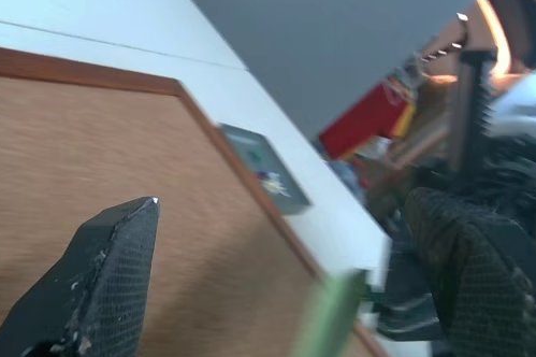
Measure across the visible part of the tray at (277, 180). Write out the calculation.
Actual size ≈ 10.1 cm
Opposite edges: (237, 127), (301, 212)
Size in the image = √((301 - 237)² + (212 - 127)²) = 106 px
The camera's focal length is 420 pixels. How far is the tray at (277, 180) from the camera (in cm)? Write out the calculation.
Depth = focal length × actual size / size in the image = 420 × 10.1 / 106 = 40.0 cm
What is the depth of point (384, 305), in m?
0.119
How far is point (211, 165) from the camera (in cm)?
30.0
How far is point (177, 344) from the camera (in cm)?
16.9
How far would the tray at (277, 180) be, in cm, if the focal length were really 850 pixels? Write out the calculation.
Depth = focal length × actual size / size in the image = 850 × 10.1 / 106 = 81.0 cm
